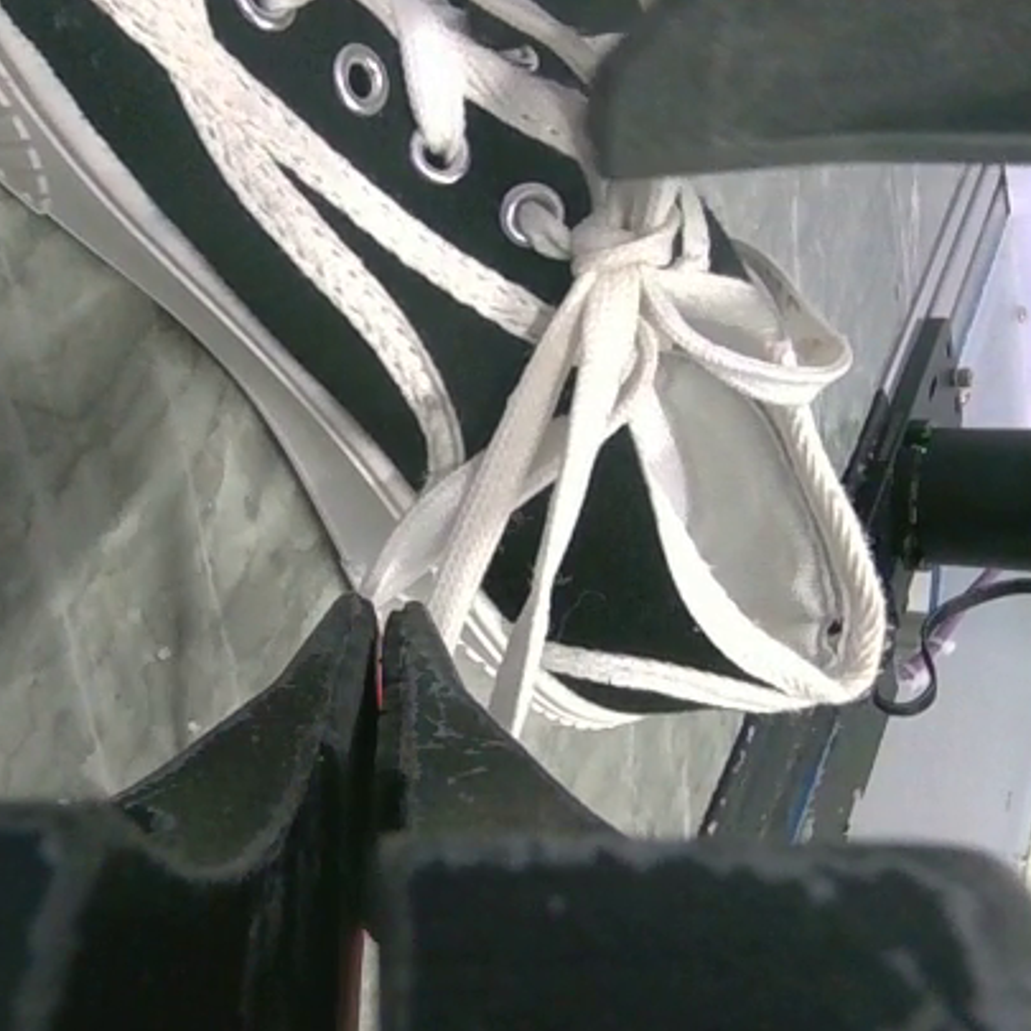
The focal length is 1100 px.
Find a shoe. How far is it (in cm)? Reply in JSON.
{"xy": [232, 59], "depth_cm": 12.9}
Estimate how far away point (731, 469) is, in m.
0.169
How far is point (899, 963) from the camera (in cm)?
3.2
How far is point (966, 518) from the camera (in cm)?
46.6
